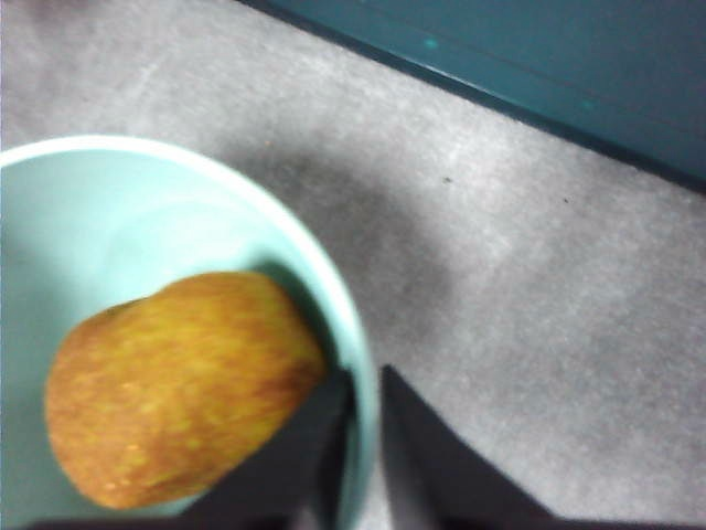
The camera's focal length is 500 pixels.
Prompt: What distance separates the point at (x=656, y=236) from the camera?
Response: roughly 14.0 centimeters

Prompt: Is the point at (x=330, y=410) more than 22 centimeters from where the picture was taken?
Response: no

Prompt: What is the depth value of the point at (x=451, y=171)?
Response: roughly 15.2 centimeters

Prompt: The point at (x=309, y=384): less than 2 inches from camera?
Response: no

